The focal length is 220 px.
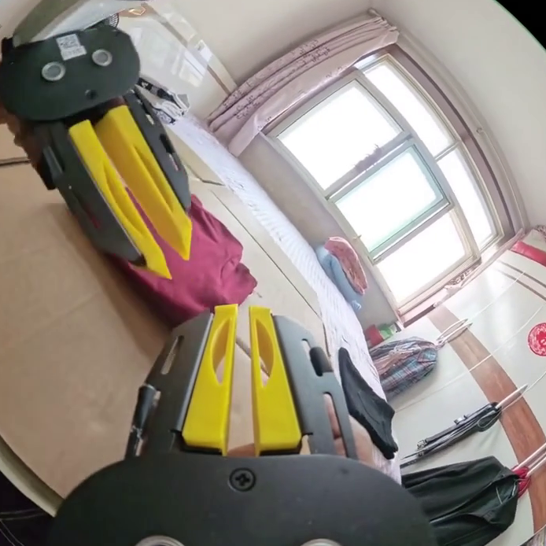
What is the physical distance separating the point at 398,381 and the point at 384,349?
584mm

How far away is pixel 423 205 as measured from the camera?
10.713 ft

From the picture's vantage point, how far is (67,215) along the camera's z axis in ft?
0.773

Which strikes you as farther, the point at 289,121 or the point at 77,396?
the point at 289,121

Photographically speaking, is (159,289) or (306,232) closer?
(159,289)

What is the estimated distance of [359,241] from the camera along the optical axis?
11.155ft

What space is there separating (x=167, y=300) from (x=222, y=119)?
3.320 metres

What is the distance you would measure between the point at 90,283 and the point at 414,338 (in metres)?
3.281

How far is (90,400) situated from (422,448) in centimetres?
242.3

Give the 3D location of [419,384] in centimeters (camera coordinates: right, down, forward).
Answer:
(175.8, 119.0, 206.8)

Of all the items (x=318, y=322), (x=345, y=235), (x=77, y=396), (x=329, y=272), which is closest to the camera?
(x=77, y=396)

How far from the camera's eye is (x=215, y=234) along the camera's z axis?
511mm

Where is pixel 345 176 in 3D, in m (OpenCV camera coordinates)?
(1.150, -1.514, 3.275)

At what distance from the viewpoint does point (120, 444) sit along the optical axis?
0.125 meters

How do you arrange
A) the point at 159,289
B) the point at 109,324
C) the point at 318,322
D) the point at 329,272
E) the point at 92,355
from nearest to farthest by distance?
the point at 92,355, the point at 109,324, the point at 159,289, the point at 318,322, the point at 329,272

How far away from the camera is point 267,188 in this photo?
3158 mm

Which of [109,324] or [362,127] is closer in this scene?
[109,324]

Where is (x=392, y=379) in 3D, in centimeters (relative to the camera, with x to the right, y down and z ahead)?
(142.6, 116.0, 219.0)

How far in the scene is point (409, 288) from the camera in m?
3.547

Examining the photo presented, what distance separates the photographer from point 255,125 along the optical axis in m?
2.753

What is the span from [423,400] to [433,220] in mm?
2802

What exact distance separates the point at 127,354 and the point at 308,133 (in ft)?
12.604

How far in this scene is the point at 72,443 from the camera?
0.301ft
